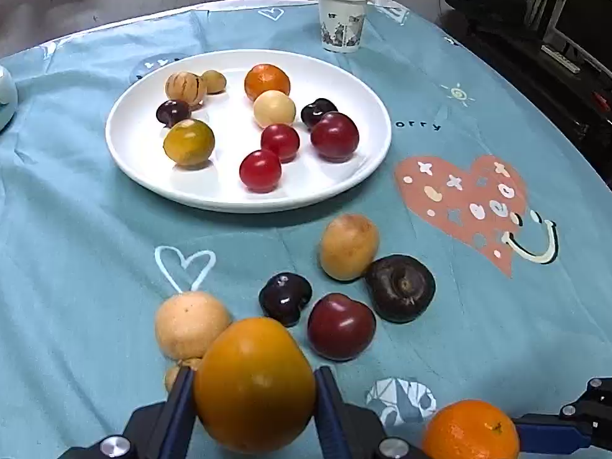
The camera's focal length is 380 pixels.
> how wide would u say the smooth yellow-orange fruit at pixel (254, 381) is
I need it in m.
About 0.037 m.
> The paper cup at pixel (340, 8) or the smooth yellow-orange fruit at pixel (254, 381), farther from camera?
The paper cup.
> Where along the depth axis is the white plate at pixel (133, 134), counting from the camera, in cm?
About 32.1 cm.
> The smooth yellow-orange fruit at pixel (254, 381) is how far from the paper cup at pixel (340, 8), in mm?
About 484 mm.
